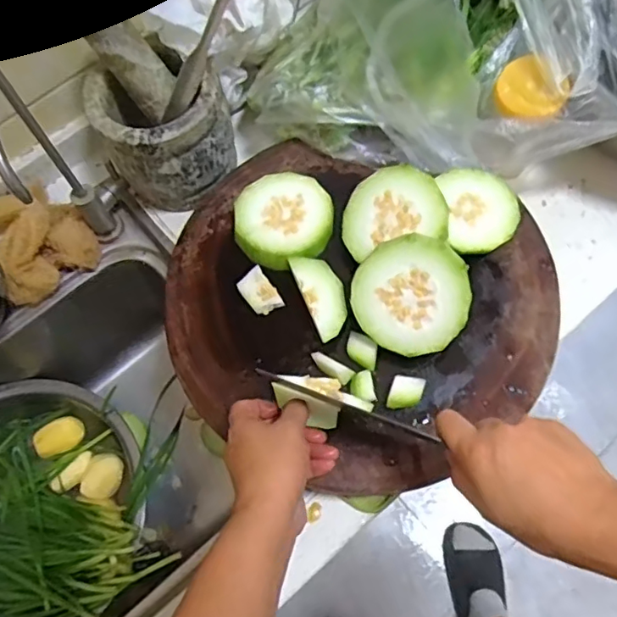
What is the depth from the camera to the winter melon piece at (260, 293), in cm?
55.0
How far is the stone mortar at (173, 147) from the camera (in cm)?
60.8
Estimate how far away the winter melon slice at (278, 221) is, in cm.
57.3
